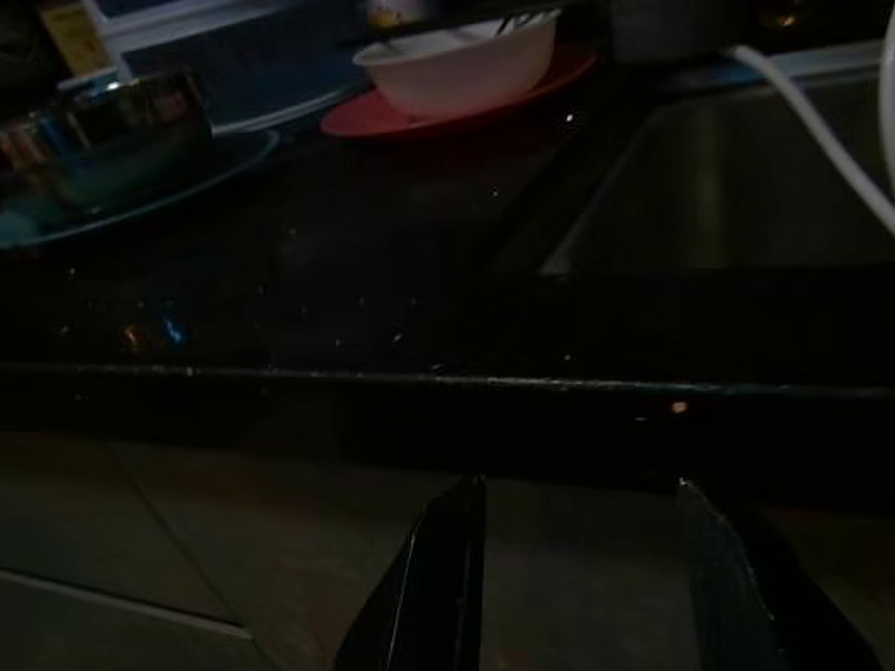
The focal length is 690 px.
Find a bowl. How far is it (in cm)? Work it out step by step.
Location: (461, 72)
Endpoints: (377, 86), (551, 54)
Span in the image = √((551 − 377)² + (86 − 54)²) = 177 px
Real span ≈ 12.9 cm
Distance = focal length × real span ÷ span in the image = 690 × 12.9 ÷ 177 = 50.3 cm
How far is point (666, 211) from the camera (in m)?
0.559
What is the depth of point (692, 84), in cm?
56.5
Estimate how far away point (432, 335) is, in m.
0.247
